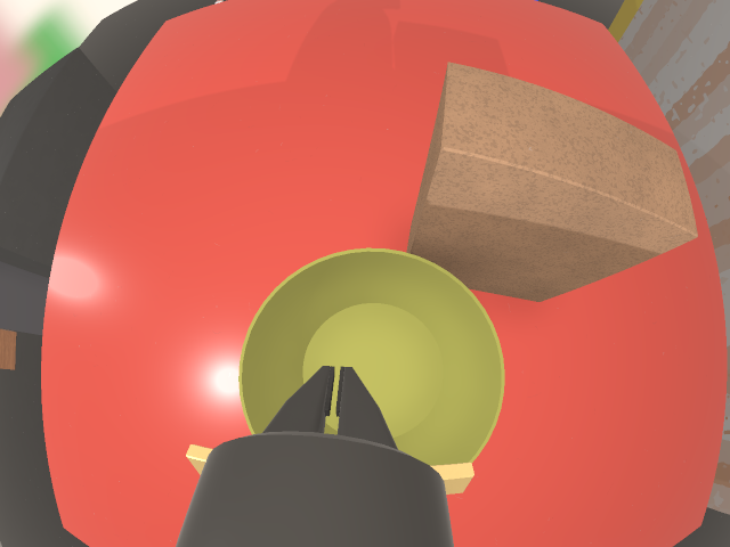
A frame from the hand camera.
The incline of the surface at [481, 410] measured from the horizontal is 86°.
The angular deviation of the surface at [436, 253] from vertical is 0°.
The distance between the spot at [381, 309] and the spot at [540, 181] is 17.7 centimetres.
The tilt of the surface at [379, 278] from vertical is 14°.
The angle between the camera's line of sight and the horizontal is 76°.
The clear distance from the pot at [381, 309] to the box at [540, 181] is 0.6 centimetres.
